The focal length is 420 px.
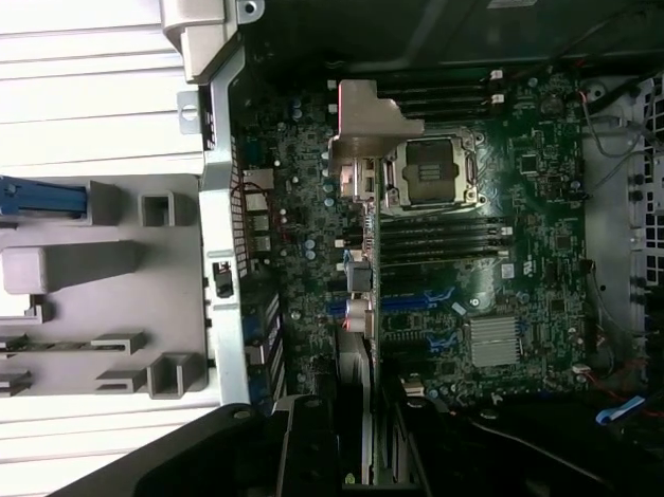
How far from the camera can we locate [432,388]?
0.39 meters

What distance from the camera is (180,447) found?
0.277ft

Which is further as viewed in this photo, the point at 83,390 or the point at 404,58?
the point at 83,390

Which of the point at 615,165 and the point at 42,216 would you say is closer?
the point at 42,216

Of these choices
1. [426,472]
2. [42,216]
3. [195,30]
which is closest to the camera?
[426,472]

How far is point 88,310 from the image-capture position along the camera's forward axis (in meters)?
0.39

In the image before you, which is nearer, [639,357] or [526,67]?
[526,67]

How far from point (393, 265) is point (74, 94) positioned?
0.34m

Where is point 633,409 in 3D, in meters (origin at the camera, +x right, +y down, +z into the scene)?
(0.221, 0.118, 0.300)

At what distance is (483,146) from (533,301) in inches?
5.93

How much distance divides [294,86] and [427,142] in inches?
5.01

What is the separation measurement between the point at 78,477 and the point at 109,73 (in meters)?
0.39

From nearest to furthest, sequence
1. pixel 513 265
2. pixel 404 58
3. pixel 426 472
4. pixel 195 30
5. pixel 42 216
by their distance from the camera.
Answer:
1. pixel 426 472
2. pixel 195 30
3. pixel 42 216
4. pixel 404 58
5. pixel 513 265

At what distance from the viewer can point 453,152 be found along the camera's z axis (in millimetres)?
370

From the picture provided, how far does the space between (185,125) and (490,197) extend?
0.27 m

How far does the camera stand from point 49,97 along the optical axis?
0.39 meters

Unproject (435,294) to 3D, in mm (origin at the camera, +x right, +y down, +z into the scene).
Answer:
(95, 42, 381)

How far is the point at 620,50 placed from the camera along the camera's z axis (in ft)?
1.15

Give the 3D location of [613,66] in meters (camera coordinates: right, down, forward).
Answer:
(0.259, -0.168, 0.380)

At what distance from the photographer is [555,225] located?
1.249ft

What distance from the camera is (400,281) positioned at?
380 millimetres

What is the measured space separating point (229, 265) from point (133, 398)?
261 mm

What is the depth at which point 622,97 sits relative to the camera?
390mm
